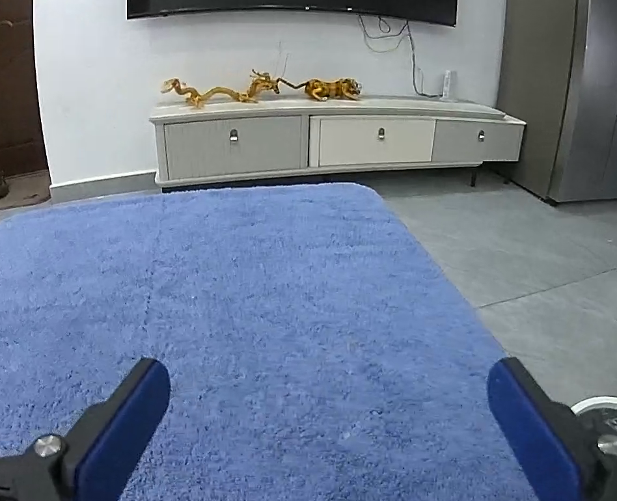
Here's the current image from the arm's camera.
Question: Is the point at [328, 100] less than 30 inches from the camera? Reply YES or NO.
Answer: NO

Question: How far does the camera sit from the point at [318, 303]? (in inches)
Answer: 13.9 inches

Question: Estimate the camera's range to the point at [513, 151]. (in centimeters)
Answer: 195.2 centimeters

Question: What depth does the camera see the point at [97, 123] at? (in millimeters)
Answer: 1616 millimeters

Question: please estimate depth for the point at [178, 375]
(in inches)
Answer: 10.9 inches

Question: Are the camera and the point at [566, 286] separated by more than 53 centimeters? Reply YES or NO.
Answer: YES

